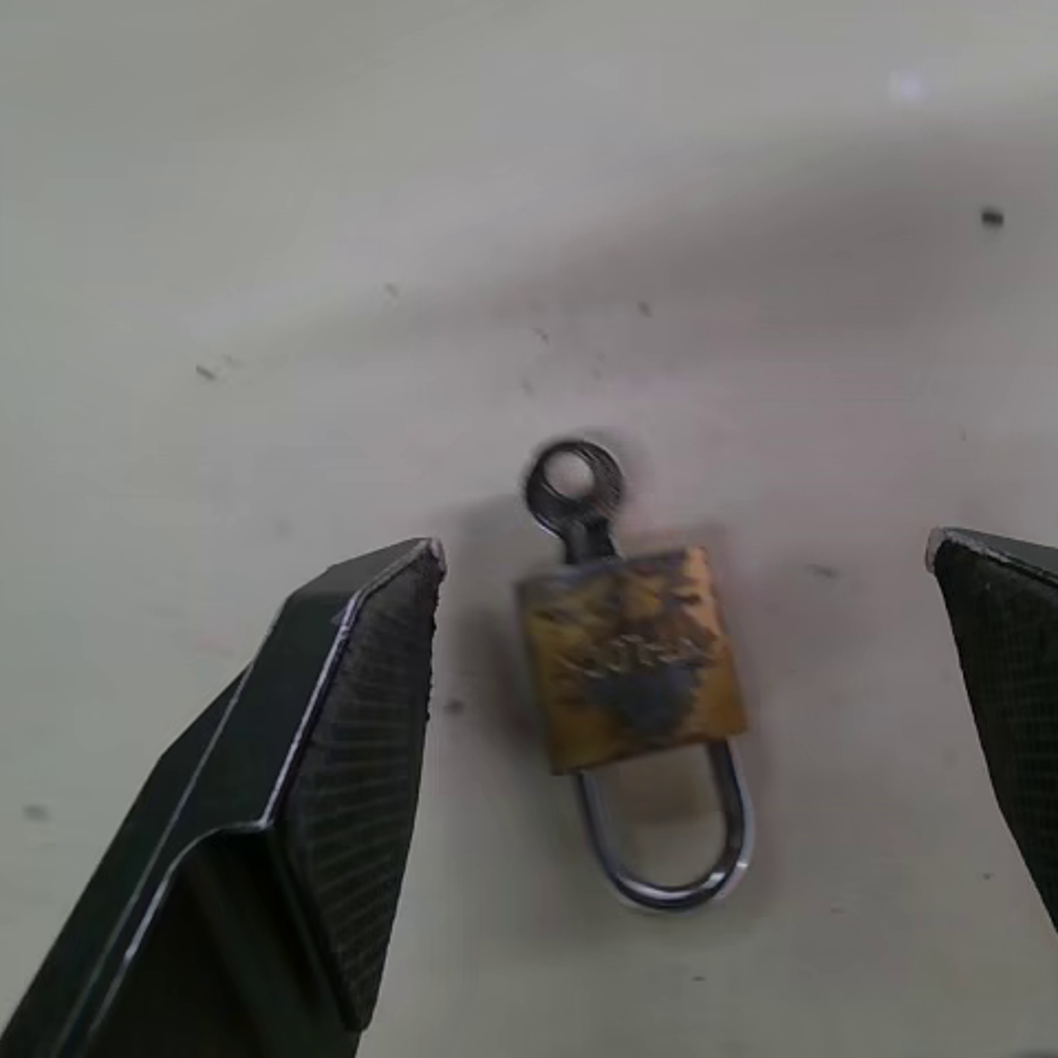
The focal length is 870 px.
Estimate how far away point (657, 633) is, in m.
0.101
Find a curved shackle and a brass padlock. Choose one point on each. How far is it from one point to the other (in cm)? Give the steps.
Curved shackle: at (578, 519), depth ≈ 11.2 cm
Brass padlock: at (627, 638), depth ≈ 10.1 cm
Gap across the image ≈ 1.5 cm
Depth gap = 11.2 - 10.1 = 1.1 cm
Total distance = √(gap across the image² + depth gap²) = √(1.5² + 1.1²) = 1.9 cm
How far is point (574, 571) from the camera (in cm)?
10.4
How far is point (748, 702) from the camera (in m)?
0.107
